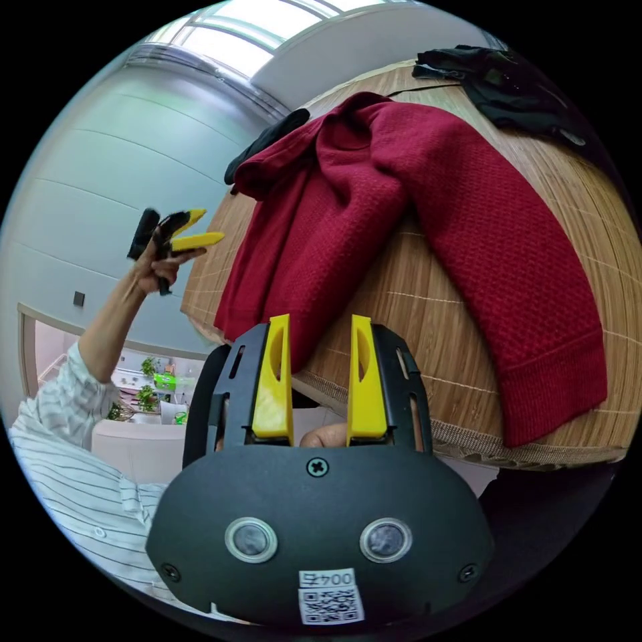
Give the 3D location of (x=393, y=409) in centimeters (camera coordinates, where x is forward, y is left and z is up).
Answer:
(6.8, -2.9, -3.3)

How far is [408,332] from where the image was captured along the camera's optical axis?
17.9cm

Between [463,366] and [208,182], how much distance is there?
207.7cm

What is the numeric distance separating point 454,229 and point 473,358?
0.428 feet

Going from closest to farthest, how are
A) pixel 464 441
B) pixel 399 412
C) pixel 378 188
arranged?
pixel 399 412 < pixel 464 441 < pixel 378 188

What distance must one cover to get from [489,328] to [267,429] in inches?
7.03

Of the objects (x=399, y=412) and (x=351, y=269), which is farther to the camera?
(x=351, y=269)

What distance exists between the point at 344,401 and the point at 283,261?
0.806ft

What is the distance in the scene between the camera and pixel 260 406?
0.225 ft

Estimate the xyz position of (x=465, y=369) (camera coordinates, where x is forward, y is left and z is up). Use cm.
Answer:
(13.8, -13.0, -3.9)

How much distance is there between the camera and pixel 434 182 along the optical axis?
0.454 feet

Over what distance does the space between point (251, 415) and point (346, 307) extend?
0.602 ft

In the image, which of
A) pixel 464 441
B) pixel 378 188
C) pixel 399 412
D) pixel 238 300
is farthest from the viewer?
pixel 238 300

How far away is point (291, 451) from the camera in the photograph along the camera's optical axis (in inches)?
1.93

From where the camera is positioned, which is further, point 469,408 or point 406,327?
point 406,327

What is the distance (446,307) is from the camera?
16.0 cm

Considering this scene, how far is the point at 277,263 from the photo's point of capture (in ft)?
1.055

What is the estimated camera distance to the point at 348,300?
22.7 cm

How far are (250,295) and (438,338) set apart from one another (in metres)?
0.319

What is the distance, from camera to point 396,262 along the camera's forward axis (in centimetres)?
20.1

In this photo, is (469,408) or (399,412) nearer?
(399,412)

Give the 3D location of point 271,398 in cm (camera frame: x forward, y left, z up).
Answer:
(7.1, 2.1, -2.9)

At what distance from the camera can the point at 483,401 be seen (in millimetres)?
120
